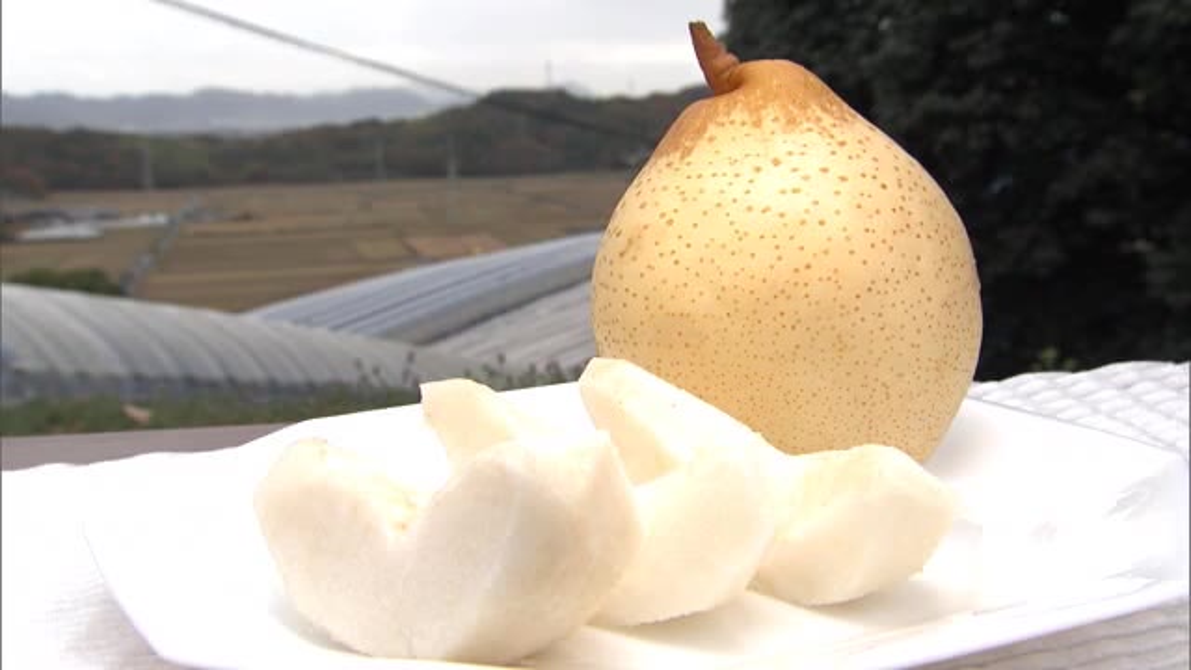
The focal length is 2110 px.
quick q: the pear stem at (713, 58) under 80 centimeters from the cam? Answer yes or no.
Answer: Yes
